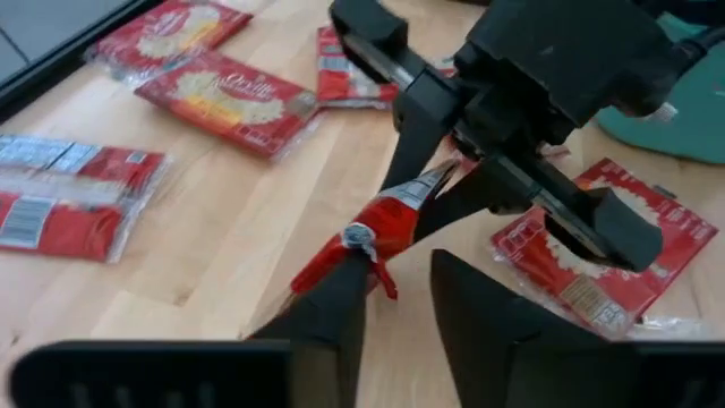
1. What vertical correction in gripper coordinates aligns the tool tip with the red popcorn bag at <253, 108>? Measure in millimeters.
Up: 25 mm.
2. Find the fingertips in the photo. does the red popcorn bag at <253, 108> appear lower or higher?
Higher.
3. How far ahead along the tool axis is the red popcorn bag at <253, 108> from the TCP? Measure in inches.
10.3 in.
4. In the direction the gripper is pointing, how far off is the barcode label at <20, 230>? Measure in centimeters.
13.9 cm.
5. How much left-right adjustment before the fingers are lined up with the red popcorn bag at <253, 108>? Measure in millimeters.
Left: 118 mm.
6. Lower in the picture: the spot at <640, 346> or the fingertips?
The spot at <640, 346>.
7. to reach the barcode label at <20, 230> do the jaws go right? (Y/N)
N.
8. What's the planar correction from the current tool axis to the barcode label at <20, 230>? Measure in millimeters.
Left: 254 mm; down: 48 mm.
